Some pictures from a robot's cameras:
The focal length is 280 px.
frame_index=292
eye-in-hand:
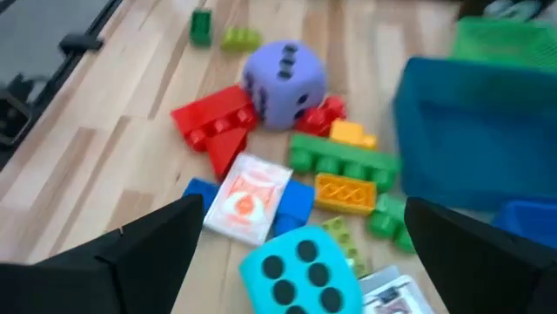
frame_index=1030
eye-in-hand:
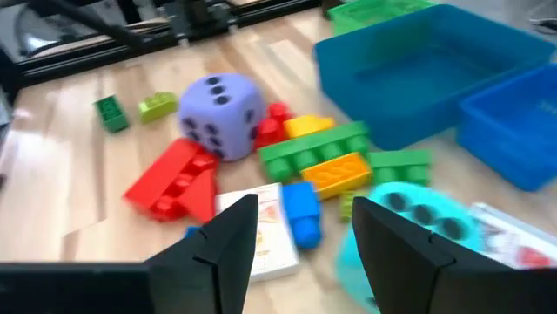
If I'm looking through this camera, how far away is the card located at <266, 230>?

268 millimeters

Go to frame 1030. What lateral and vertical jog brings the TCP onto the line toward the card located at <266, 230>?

23 millimeters left, 102 millimeters down

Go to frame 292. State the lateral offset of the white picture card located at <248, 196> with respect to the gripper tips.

44 millimeters left

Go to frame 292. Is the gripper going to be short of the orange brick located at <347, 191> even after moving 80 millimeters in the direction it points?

yes

